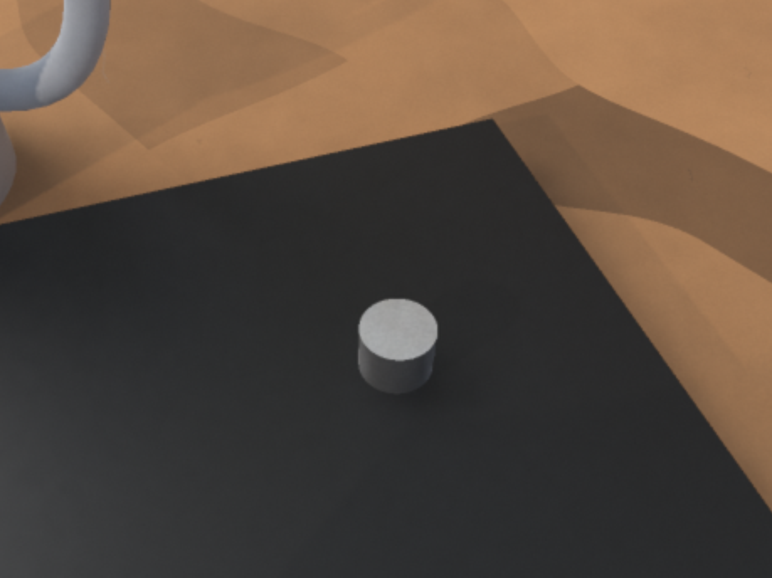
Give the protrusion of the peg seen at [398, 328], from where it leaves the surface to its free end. about 1.1 cm
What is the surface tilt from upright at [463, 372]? about 90°
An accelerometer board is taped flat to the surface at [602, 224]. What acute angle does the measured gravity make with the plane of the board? about 90°
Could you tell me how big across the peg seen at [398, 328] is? about 1.5 cm
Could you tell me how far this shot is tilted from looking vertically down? about 41°
